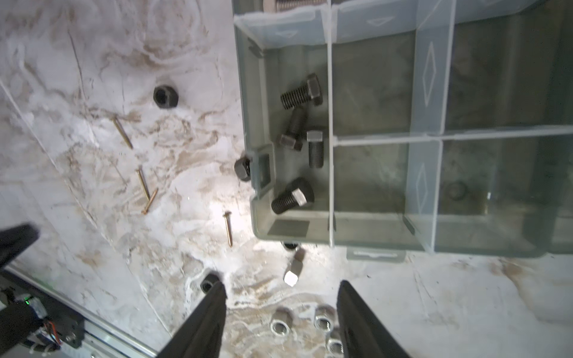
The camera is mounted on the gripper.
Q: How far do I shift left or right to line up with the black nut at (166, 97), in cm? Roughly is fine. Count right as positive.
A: -12
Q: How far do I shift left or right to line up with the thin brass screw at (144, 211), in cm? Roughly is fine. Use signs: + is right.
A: -18
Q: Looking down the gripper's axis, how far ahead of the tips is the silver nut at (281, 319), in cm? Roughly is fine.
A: 8
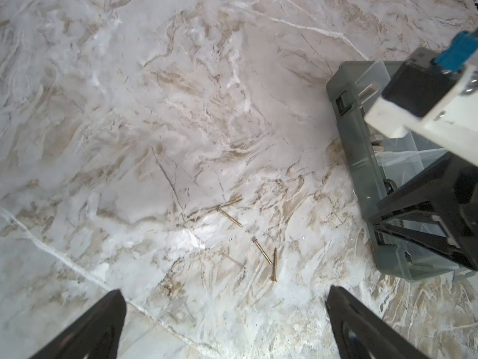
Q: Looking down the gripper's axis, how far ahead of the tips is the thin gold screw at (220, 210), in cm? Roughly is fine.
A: 17
